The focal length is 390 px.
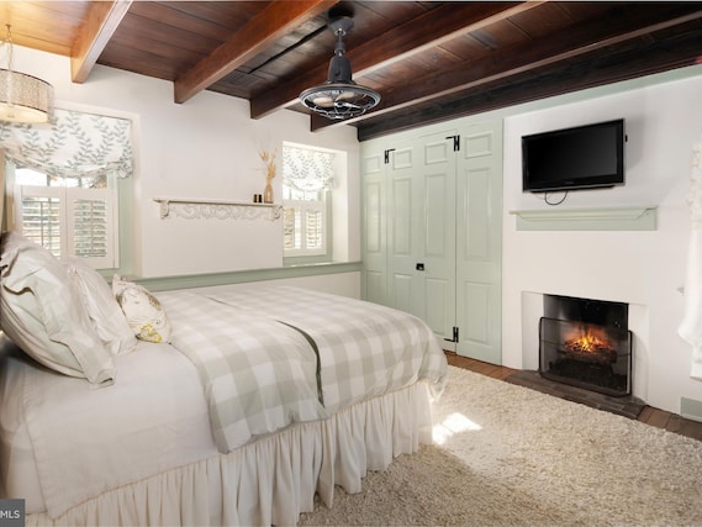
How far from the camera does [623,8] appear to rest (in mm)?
2367

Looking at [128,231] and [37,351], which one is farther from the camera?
[128,231]

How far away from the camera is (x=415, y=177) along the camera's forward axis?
4.26 meters

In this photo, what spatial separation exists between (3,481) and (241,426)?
2.28ft

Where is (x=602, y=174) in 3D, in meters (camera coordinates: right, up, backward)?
(1.87, 0.66, -3.00)

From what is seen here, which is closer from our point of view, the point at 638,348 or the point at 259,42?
the point at 259,42

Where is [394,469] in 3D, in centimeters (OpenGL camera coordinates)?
(22, -107, -204)

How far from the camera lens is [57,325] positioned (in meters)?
1.23

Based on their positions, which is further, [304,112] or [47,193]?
[304,112]

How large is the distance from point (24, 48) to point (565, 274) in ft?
14.3

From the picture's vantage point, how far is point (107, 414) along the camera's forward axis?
121 centimetres

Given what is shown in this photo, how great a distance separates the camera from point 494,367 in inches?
144

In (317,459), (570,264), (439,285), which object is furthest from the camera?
(439,285)

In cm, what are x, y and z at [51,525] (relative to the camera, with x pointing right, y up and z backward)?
(-87, -76, -110)

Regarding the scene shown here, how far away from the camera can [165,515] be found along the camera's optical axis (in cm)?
135

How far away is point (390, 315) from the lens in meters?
2.21

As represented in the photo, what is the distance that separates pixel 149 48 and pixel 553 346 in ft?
12.9

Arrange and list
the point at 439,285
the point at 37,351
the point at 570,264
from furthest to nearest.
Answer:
the point at 439,285 → the point at 570,264 → the point at 37,351

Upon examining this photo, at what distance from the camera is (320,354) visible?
1771mm

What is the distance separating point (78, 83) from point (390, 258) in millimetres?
3318

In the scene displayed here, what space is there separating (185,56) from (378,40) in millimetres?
1441

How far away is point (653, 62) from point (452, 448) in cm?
288

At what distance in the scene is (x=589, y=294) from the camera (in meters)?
3.16
